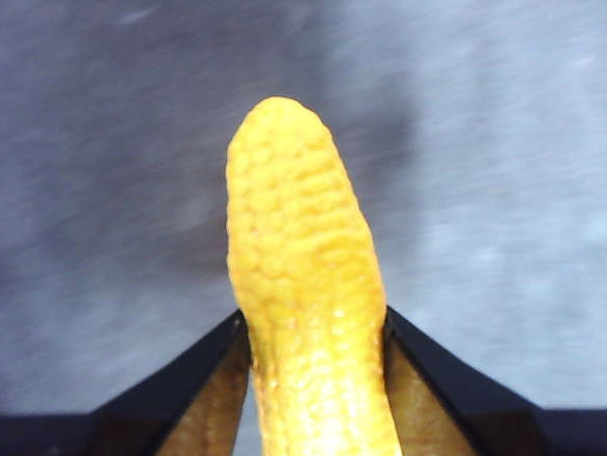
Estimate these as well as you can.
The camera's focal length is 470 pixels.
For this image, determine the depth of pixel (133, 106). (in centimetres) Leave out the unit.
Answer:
14.1
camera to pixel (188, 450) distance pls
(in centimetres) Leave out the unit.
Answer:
8.5
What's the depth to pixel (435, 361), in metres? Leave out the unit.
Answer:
0.100
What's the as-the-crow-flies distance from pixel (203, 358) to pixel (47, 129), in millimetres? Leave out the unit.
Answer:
84
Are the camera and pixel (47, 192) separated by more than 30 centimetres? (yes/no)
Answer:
No
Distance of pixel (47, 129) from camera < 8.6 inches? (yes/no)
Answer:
Yes
